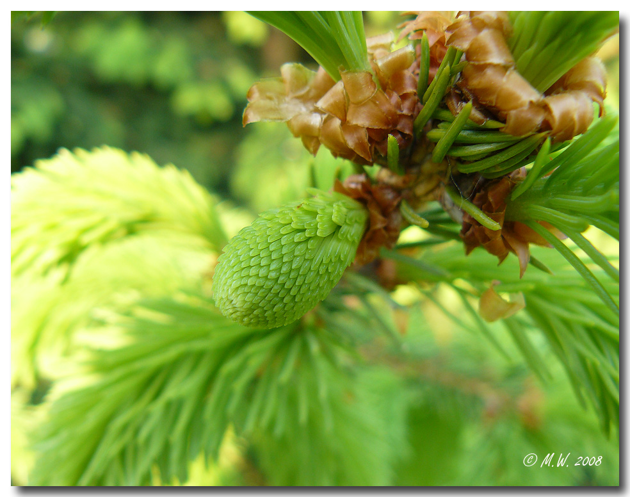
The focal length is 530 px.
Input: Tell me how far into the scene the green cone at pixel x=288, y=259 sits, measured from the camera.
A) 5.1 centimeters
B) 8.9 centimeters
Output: A
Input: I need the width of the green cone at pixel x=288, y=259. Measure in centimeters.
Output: 1.0 centimeters.
